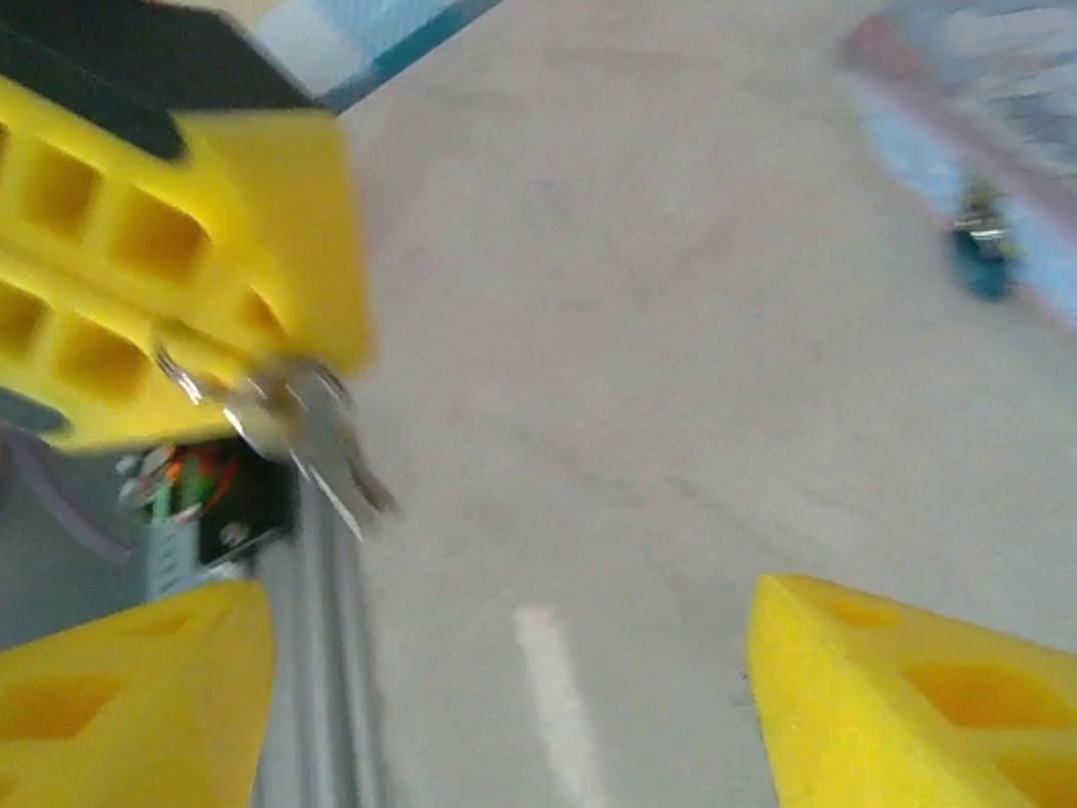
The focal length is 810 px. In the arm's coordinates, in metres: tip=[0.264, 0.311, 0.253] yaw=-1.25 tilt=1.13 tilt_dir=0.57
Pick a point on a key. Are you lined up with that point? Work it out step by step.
Key: at (315, 432)
Going straight down, the gripper lands at: (856, 786)
Gap right in the image ≈ -0.021 m
Gap up in the image ≈ 0.023 m
Image right, in the arm's axes = (cos(yaw), sin(yaw)) = (cos(-1.25), sin(-1.25)) = (0.315, -0.949)
Image up, in the arm's axes = (-sin(yaw), cos(yaw)) = (0.949, 0.315)
Move = gap right · image right + gap up · image up = -0.021 · (0.315, -0.949) + 0.023 · (0.949, 0.315) = (0.015, 0.027) m
Target = tip + move = (0.264, 0.311) + (0.015, 0.027) = (0.279, 0.338) m
Distance to move = √(0.015² + 0.027²) = 0.031 m
Lined up (within 0.02 m)? 0.031 ≥ 0.02, so no
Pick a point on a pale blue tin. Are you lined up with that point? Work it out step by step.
Pale blue tin: at (1063, 129)
Going straight down, the gripper lands at: (856, 786)
Gap right in the image ≈ 0.122 m
Gap up in the image ≈ 0.176 m
Image right, in the arm's axes = (cos(yaw), sin(yaw)) = (cos(-1.25), sin(-1.25)) = (0.315, -0.949)
Image up, in the arm's axes = (-sin(yaw), cos(yaw)) = (0.949, 0.315)
Move = gap right · image right + gap up · image up = 0.122 · (0.315, -0.949) + 0.176 · (0.949, 0.315) = (0.205, -0.060) m
Target = tip + move = (0.264, 0.311) + (0.205, -0.060) = (0.469, 0.251) m
Distance to move = √(0.205² + (-0.060)²) = 0.214 m
Lined up (within 0.02 m)? 0.214 ≥ 0.02, so no
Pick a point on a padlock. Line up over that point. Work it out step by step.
Padlock: at (974, 246)
Going straight down, the gripper lands at: (856, 786)
Gap right in the image ≈ 0.091 m
Gap up in the image ≈ 0.171 m
Image right, in the arm's axes = (cos(yaw), sin(yaw)) = (cos(-1.25), sin(-1.25)) = (0.315, -0.949)
Image up, in the arm's axes = (-sin(yaw), cos(yaw)) = (0.949, 0.315)
Move = gap right · image right + gap up · image up = 0.091 · (0.315, -0.949) + 0.171 · (0.949, 0.315) = (0.191, -0.032) m
Target = tip + move = (0.264, 0.311) + (0.191, -0.032) = (0.455, 0.279) m
Distance to move = √(0.191² + (-0.032)²) = 0.194 m
Lined up before moving (within 0.02 m)? 0.194 ≥ 0.02, so no
